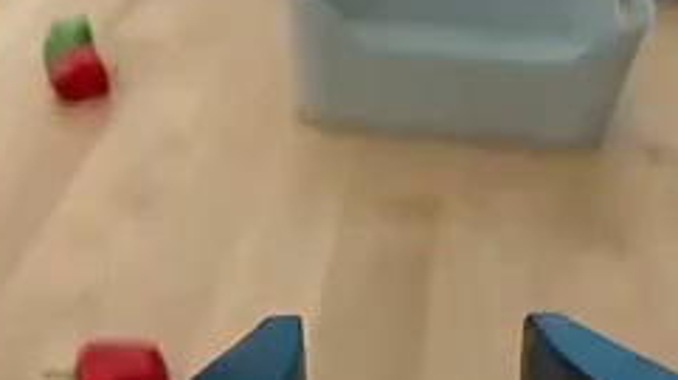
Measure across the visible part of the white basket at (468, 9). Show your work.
Actual size: about 18.1 cm
Edges: (290, 6), (641, 38)
Size in pixels = sqrt((641 - 290)^2 + (38 - 6)^2) = 352 px
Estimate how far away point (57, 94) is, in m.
0.530
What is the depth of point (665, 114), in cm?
54.1
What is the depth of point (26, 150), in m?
0.488
